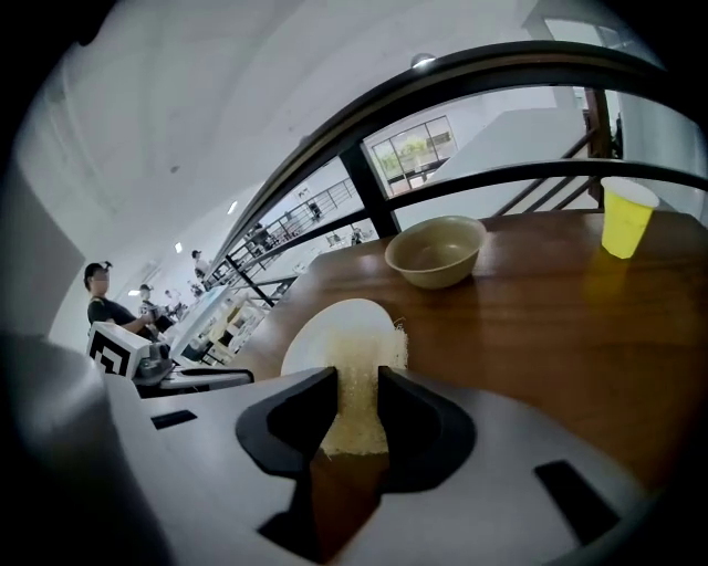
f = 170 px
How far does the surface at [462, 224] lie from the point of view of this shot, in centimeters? approx. 18.5 cm
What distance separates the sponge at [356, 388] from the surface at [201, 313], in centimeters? approx. 169.1 cm
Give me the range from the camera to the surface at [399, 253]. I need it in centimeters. approx. 21.7 cm
